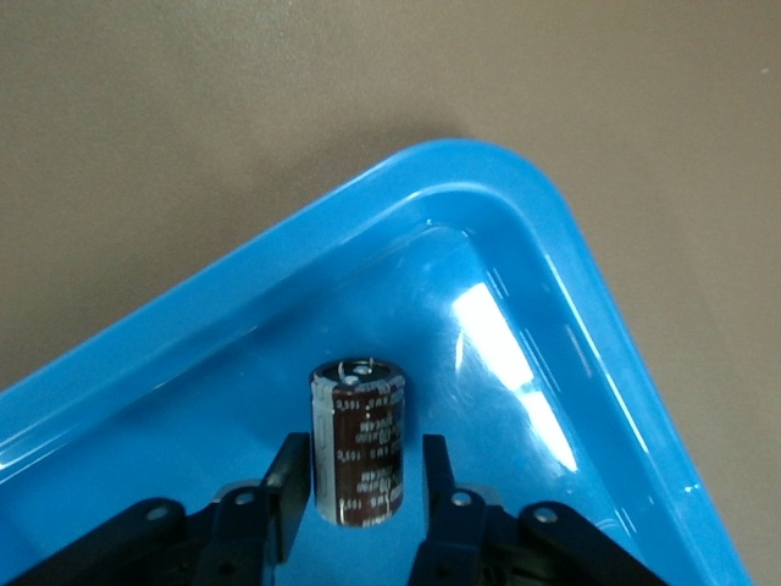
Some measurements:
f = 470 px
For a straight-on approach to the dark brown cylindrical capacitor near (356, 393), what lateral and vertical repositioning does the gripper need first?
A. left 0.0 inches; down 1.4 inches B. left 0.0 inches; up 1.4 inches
B

